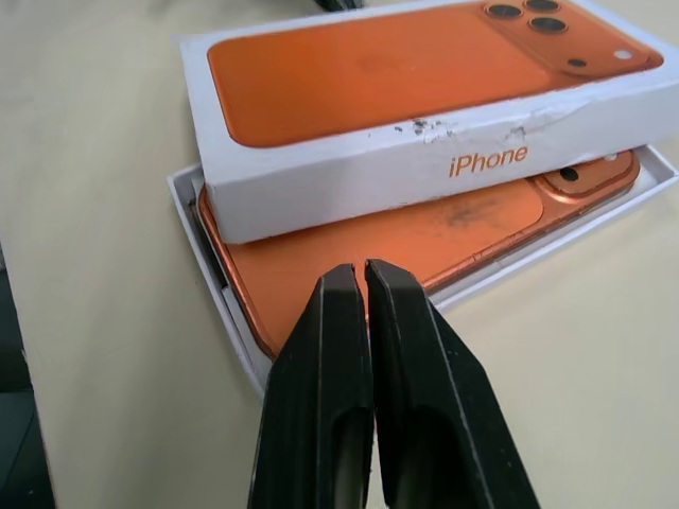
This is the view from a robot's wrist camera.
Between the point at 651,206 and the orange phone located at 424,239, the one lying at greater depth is the point at 651,206.
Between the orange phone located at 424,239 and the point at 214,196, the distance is 2.7 inches.
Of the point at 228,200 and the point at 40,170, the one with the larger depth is the point at 40,170.
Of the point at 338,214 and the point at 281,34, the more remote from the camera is the point at 281,34.
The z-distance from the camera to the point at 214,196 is 4.6 inches.
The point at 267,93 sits 5.5 inches from the camera.
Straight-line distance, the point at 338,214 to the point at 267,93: 1.9 inches.
